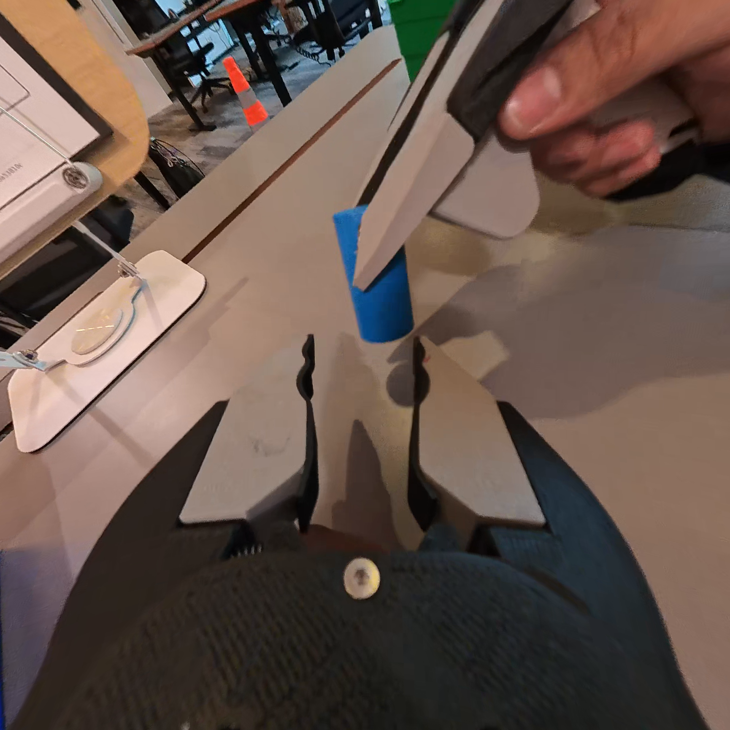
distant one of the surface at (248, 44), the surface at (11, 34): the surface at (248, 44)
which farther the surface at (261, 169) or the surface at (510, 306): the surface at (261, 169)
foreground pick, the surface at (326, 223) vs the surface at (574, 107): the surface at (574, 107)
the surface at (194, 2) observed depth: 306.9 centimeters
